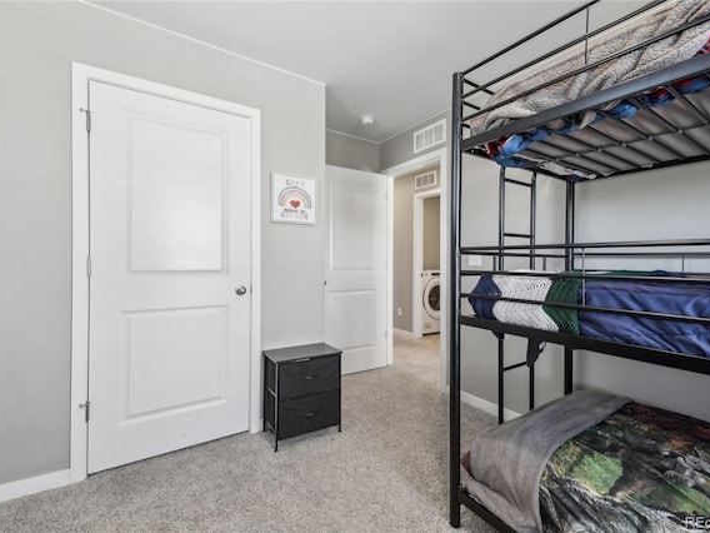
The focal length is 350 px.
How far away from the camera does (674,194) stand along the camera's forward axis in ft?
5.43

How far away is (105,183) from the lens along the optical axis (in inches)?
75.6

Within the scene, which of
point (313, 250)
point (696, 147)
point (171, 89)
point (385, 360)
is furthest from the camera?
point (385, 360)

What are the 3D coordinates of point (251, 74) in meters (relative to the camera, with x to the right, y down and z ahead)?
(-0.69, -1.29, 2.38)

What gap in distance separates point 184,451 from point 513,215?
2.58 m

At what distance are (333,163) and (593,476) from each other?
125 inches

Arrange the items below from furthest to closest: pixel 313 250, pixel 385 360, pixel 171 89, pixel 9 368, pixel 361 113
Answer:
pixel 385 360, pixel 361 113, pixel 313 250, pixel 171 89, pixel 9 368

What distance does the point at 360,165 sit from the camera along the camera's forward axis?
3.75 m

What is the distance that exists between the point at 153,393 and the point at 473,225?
2.43 meters

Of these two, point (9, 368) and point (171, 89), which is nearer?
point (9, 368)

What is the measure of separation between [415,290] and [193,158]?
11.3 feet

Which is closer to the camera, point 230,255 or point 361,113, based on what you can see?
point 230,255

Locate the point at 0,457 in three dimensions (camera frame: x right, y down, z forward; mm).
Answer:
(-1658, 894, 1700)

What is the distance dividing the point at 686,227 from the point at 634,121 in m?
0.79

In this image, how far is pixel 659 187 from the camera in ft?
5.59

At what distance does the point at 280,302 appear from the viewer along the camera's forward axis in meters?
2.48

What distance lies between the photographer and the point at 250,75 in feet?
7.80

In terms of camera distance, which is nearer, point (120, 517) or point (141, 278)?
point (120, 517)

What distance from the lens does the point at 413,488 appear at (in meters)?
1.70

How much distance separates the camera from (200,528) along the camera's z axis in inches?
58.9

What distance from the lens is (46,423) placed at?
5.90ft

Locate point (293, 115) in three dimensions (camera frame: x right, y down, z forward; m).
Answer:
(-0.44, -1.08, 2.54)

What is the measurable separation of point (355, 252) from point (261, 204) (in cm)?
130
